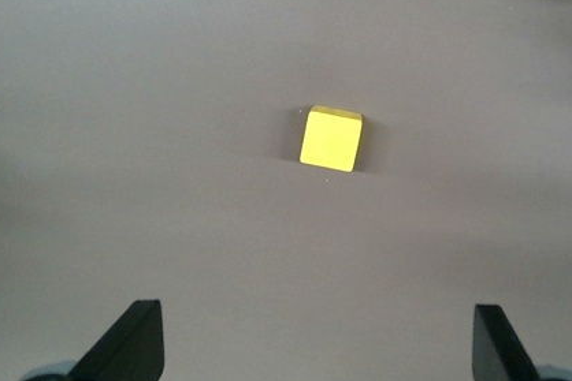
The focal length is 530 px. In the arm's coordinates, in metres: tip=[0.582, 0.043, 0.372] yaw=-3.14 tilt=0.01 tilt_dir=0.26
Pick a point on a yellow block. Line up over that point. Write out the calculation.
Yellow block: pixel (331, 137)
Spot straight below the gripper: (347, 147)
Error right in the picture ≈ -0.014 m
Error up in the picture ≈ 0.009 m
Picture right, in the arm's axes = (cos(yaw), sin(yaw)) = (cos(-3.14), sin(-3.14)) = (-1.000, -0.002)
Picture up, in the arm's axes = (-sin(yaw), cos(yaw)) = (0.002, -1.000)
Move = error right · picture right + error up · picture up = -0.014 · (-1.000, -0.002) + 0.009 · (0.002, -1.000) = (0.014, -0.009) m
Goal = tip + move = (0.582, 0.043) + (0.014, -0.009) = (0.596, 0.034) m
Distance to move = √(0.014² + (-0.009)²) = 0.017 m
Already lined up (within 0.02 m)? 0.017 < 0.02, so yes
